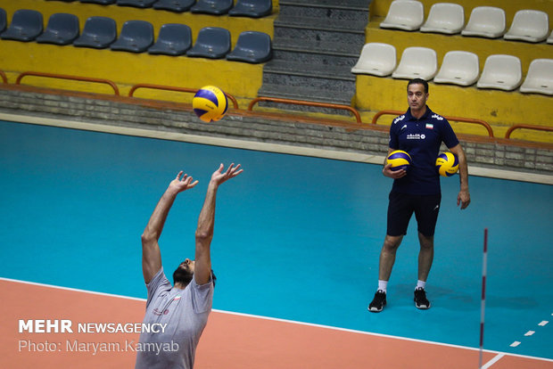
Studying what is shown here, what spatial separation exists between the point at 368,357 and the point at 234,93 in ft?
39.3

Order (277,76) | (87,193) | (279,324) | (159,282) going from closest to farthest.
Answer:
1. (159,282)
2. (279,324)
3. (87,193)
4. (277,76)

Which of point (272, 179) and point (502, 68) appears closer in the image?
point (272, 179)

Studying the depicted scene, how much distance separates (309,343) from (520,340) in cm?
219

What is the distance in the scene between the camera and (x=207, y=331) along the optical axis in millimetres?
8242

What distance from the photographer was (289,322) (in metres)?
8.58

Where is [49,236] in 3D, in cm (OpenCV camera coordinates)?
(-300, 69, 1083)

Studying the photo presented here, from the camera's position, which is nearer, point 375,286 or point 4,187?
point 375,286

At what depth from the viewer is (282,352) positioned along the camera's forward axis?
25.7 feet

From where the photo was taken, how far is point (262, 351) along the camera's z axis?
25.7ft

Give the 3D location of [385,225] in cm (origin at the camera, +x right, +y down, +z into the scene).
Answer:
(161, 60, 1205)

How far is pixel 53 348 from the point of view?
300 inches

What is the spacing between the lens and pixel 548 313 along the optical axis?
913cm

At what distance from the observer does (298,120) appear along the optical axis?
16641mm

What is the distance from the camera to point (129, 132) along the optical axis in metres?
17.3

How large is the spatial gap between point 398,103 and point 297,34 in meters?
3.27

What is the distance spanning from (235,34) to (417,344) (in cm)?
1306

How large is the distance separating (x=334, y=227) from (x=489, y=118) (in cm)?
666

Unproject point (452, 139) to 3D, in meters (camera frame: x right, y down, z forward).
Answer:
(1.94, -0.50, 9.03)

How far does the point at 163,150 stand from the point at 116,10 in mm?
6303

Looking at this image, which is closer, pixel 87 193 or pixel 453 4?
pixel 87 193

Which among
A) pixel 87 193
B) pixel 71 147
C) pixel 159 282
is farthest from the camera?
pixel 71 147

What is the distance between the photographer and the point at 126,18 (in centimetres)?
2066
